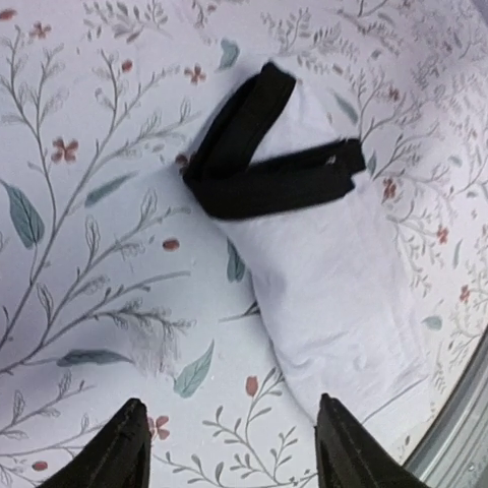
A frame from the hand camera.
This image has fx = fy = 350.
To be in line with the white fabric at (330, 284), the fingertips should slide 4.8cm right.
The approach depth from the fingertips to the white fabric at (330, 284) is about 7.8cm.
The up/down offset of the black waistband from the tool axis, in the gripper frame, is 4.2cm up.
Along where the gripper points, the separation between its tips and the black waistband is 8.0cm.
